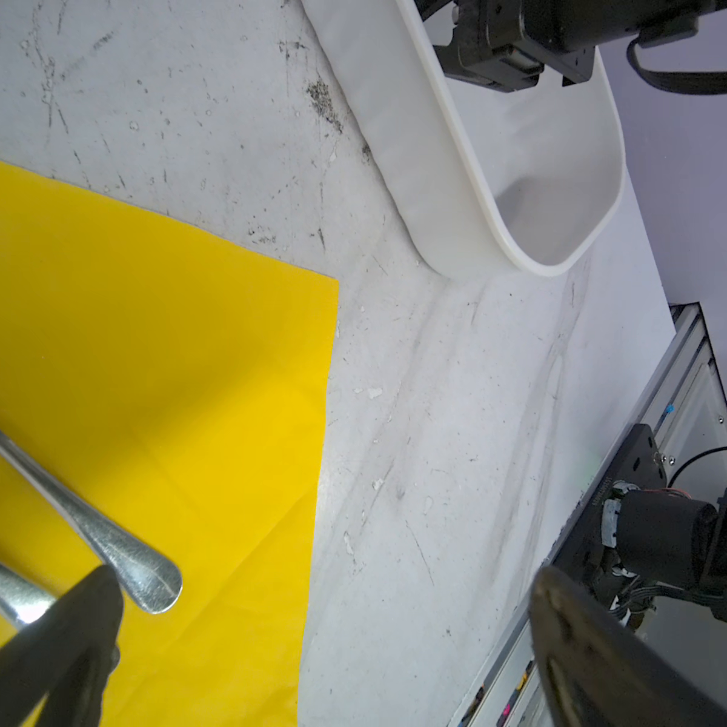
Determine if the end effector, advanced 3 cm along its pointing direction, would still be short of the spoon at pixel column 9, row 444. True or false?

True.

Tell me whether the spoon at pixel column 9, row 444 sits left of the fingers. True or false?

True.

